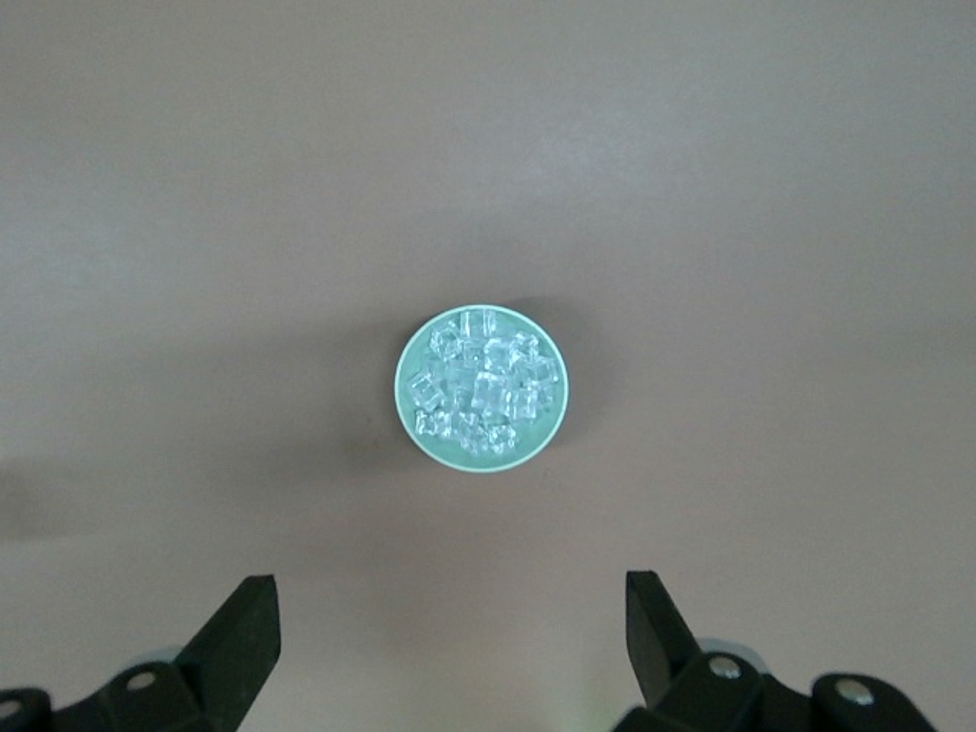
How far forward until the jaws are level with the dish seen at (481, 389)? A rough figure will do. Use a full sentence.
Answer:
Along the tool axis, the dish seen at (481, 389) sits beyond the tool tip by 12 inches.
